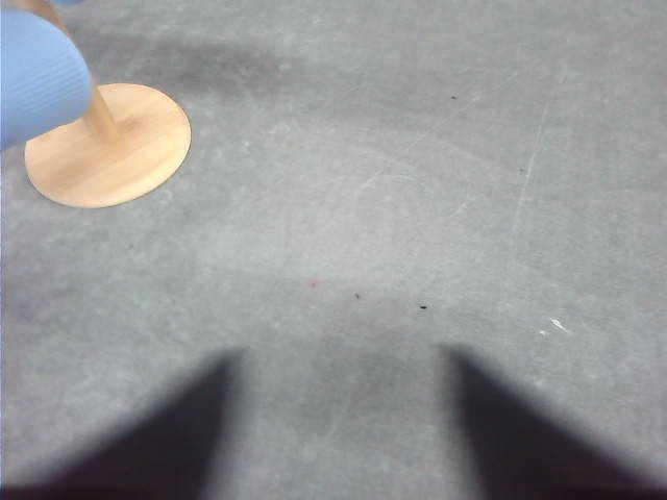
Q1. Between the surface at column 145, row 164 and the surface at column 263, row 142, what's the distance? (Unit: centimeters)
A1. 10.9

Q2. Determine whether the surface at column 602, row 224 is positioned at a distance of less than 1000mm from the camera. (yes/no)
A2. yes

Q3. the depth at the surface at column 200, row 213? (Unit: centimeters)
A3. 41.5

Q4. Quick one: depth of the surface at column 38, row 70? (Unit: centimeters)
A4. 28.8

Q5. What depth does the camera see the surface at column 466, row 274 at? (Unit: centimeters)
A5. 38.8

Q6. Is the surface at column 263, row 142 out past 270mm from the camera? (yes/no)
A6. yes

